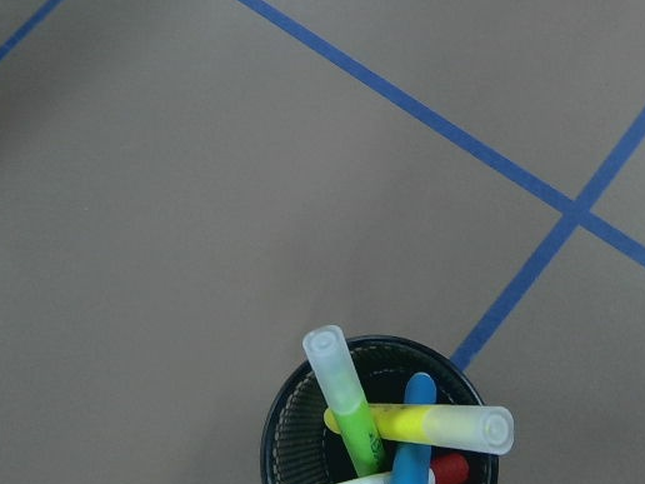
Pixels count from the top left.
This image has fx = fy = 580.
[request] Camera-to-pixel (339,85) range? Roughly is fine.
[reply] 377 millimetres
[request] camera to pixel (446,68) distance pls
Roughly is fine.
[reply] 365 millimetres
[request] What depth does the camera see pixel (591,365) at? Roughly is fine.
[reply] 297 millimetres
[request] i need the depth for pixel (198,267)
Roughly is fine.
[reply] 359 millimetres
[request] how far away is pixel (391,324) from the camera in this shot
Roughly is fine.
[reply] 324 millimetres
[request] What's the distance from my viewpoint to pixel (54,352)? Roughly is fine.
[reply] 361 millimetres
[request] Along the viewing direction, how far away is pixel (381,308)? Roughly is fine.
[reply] 328 millimetres
